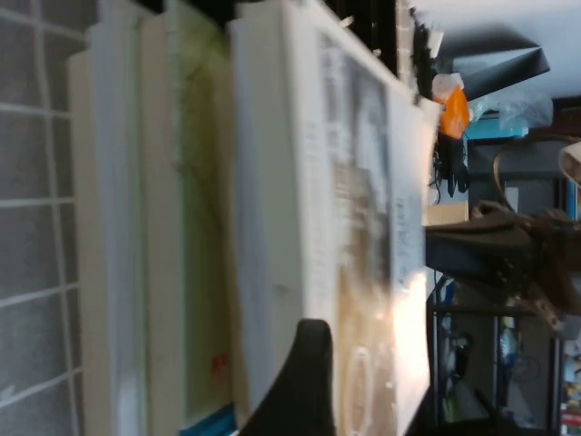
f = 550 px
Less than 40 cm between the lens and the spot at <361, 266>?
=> Yep.
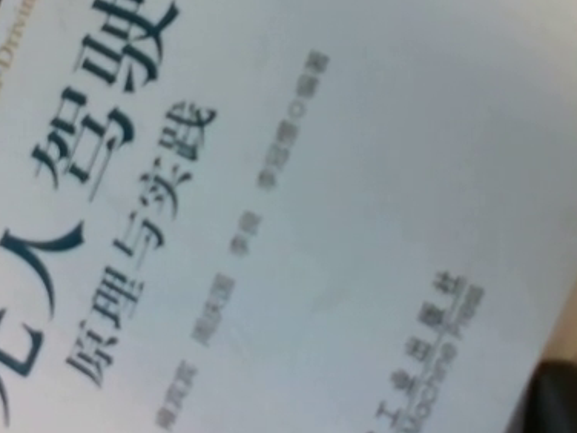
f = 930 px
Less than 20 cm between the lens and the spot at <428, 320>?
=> Yep.
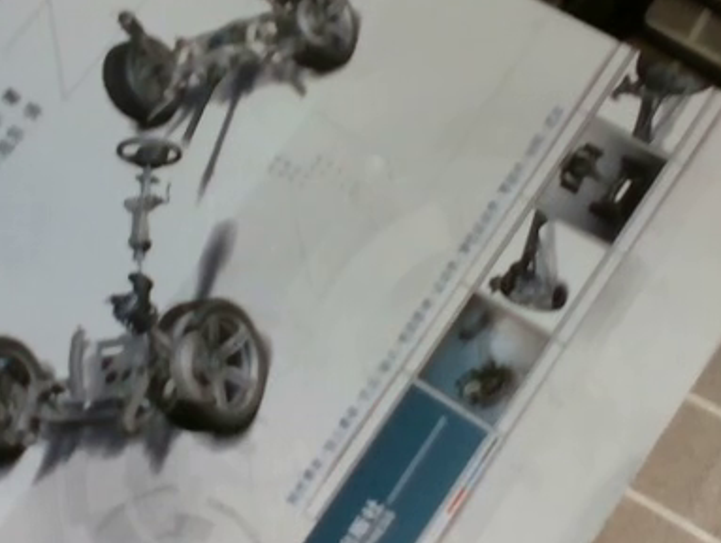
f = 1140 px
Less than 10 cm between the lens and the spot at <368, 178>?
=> Nope.
